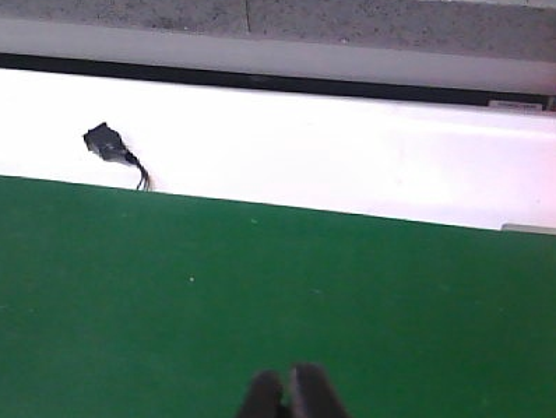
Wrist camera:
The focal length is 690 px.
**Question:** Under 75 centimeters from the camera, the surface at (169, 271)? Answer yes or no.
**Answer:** yes

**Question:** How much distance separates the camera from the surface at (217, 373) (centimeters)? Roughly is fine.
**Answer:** about 31 centimeters

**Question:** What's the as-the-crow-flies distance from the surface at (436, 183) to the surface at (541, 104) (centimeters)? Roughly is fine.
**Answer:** about 12 centimeters

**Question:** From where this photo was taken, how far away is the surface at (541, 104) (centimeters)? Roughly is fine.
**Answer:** about 51 centimeters

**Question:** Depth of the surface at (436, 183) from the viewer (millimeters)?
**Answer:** about 470 millimeters

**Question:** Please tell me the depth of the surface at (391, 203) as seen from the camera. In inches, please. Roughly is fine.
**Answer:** about 18 inches

